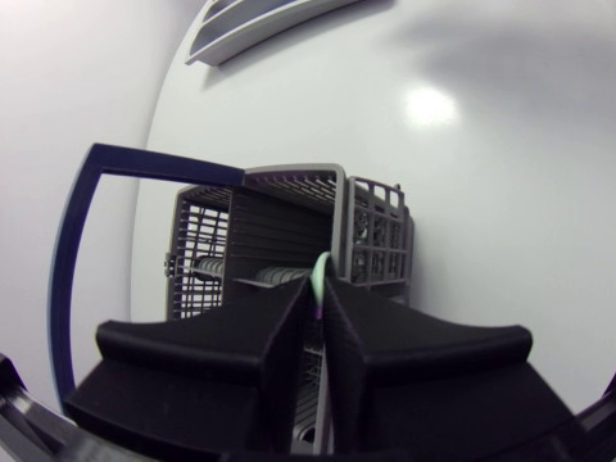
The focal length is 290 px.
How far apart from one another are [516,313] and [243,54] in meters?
0.494

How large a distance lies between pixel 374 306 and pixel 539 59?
25.5 centimetres

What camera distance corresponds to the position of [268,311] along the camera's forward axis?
0.069 m

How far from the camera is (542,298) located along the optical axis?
15.2cm

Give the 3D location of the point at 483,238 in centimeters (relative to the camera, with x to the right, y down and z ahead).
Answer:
(12.7, 0.7, 18.5)

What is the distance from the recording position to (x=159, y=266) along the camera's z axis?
1.524 ft

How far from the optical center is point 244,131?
0.362 m

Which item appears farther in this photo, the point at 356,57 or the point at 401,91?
the point at 356,57

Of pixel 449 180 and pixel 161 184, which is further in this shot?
pixel 161 184

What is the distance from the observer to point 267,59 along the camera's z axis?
14.16 inches

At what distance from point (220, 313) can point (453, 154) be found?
0.685ft

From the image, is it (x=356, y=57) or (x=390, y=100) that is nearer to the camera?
(x=390, y=100)

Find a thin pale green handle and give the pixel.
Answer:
(321, 272)

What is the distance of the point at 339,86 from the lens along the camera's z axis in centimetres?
27.7

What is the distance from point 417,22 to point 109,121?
0.659 metres

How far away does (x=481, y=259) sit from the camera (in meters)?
0.183

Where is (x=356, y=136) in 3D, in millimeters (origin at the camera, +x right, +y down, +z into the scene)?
(45, -88, 259)

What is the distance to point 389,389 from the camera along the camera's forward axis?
0.039 m
